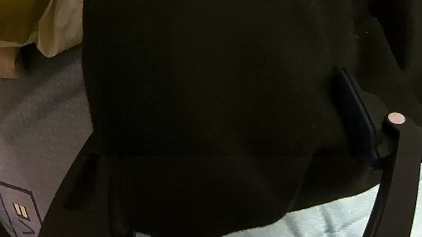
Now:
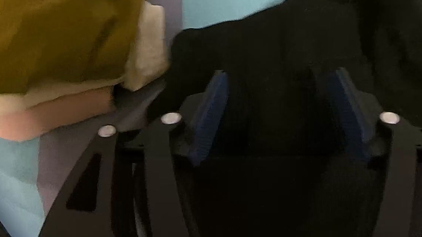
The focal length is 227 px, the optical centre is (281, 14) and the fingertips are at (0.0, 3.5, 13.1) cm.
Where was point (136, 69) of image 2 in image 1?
[53, 27]
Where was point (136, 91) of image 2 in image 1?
[51, 57]
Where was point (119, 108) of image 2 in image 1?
[33, 73]
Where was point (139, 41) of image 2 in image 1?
out of view
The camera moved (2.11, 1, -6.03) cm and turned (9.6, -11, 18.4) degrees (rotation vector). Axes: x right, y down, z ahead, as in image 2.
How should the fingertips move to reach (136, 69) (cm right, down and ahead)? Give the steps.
Match in image 1: (53, 27)
Lens distortion: too large to triangulate
Depth by eye ~ 14.8 cm
Right of the camera ~ -11.4 cm
Down from the camera ~ 4.3 cm
Offset = (right, down, depth) - fingertips = (-11.4, 4.3, 14.8) - (0.0, 3.5, 13.1) = (-11.4, 0.8, 1.7) cm
Between the fingers? no
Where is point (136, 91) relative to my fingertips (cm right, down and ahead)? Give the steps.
Match in image 1: (51, 57)
Lens distortion: too large to triangulate
Depth by eye ~ 15.5 cm
Right of the camera ~ -12.2 cm
Down from the camera ~ 6.5 cm
Offset = (right, down, depth) - fingertips = (-12.2, 6.5, 15.5) - (0.0, 3.5, 13.1) = (-12.2, 3.0, 2.4) cm
Between the fingers? no
